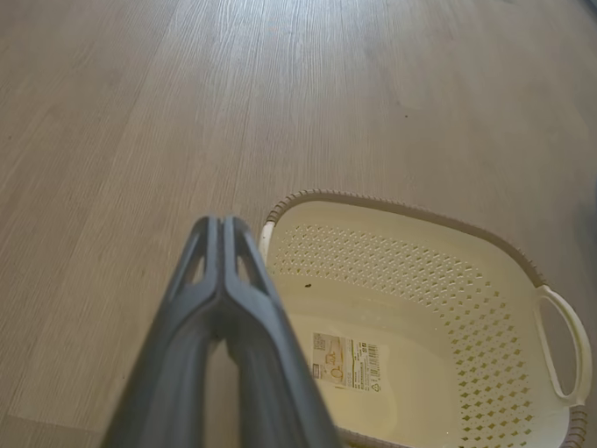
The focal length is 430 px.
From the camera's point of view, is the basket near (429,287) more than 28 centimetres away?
yes
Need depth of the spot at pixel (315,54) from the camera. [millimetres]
872 millimetres
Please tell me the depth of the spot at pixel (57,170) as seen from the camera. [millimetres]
560 millimetres
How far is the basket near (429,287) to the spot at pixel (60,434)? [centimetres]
43.7 centimetres
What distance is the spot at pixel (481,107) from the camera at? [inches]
36.3 inches
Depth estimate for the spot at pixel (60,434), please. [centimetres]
40.5 centimetres
